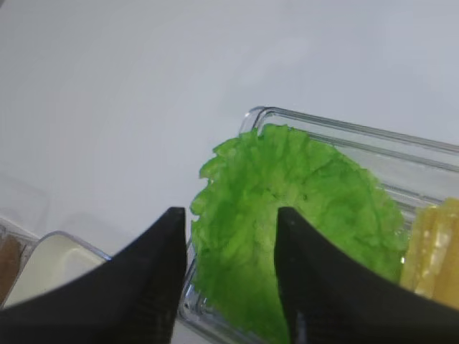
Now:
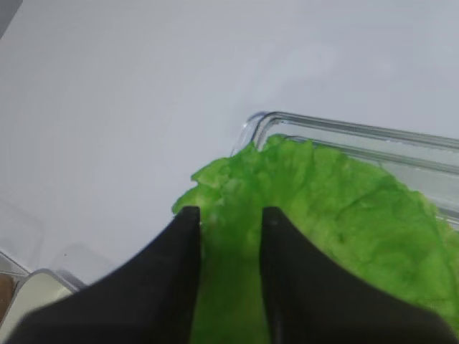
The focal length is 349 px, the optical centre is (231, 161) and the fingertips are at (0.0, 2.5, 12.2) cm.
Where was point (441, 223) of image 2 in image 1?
[380, 192]
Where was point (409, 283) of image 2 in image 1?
[351, 225]
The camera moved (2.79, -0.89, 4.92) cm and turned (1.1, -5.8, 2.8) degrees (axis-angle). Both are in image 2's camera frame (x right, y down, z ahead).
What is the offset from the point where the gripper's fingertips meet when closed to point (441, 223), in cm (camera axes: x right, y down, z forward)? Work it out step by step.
Match in image 1: (380, 192)
Lens distortion: small
With the camera's turn undone = (380, 192) rotated by (-1.1, 5.8, -2.8) degrees = (426, 192)
Disparity in y = 192 − 223 = -31 px
Pixels from centre = 192 − 161 = 31 px
Depth = (focal length × move down − pixels from centre × move ahead) ÷ disparity = (349 × (-0.89) − 31 × 4.92) ÷ (-31) = (-310.61 − 152.52) ÷ (-31) = -463.13 ÷ (-31) = 14.9 cm
Right of the camera = (x − centre x) × depth ÷ focal length = (441 − 231) × 14.9 ÷ 349 = 9.0 cm
Down from the camera = (y − centre y) × depth ÷ focal length = (223 − 161) × 14.9 ÷ 349 = 2.6 cm
From the fingertips = (right, down, depth) − fingertips = (9.0, 2.6, 14.9) − (0.0, 2.5, 12.2) = (9.0, 0.1, 2.7) cm
Between the fingers? no
